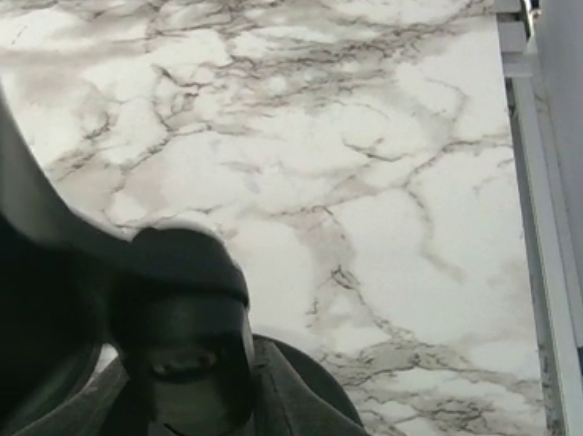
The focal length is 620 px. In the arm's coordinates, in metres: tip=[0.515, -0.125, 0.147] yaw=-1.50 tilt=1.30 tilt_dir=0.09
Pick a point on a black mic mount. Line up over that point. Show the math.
Black mic mount: pixel (184, 307)
Where the gripper would land: (201, 357)
Offset right in the picture ≈ 0.004 m
Offset up in the picture ≈ -0.010 m (as if seen from straight overhead; perspective puts the point's pixel above the landing spot)
Picture right, in the arm's axes = (cos(yaw), sin(yaw)) = (cos(-1.50), sin(-1.50)) = (0.071, -0.997)
Picture up, in the arm's axes = (-sin(yaw), cos(yaw)) = (0.997, 0.071)
Move = offset right * picture right + offset up * picture up = 0.004 * (0.071, -0.997) + (-0.010) * (0.997, 0.071) = (-0.010, -0.005) m
Target = tip + move = (0.515, -0.125) + (-0.010, -0.005) = (0.505, -0.130) m
Length of the move = sqrt((-0.010)^2 + (-0.005)^2) = 0.011 m
Already lined up (within 0.02 m)? 0.011 < 0.02, so yes
